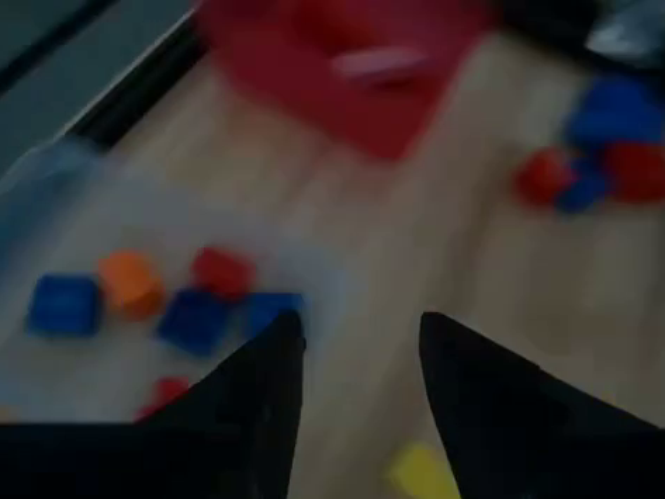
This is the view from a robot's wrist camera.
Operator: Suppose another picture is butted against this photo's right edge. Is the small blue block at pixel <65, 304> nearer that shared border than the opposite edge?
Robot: no
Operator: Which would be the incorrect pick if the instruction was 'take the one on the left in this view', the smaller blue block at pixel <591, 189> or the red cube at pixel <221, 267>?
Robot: the smaller blue block
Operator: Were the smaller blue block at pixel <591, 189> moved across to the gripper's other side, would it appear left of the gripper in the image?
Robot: yes
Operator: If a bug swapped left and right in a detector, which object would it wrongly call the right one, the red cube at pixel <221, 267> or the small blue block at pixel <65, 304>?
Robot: the small blue block
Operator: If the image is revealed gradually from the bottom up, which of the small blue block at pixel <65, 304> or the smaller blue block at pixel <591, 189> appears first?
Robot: the small blue block
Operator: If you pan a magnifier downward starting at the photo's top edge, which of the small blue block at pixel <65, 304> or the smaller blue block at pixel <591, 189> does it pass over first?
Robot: the smaller blue block
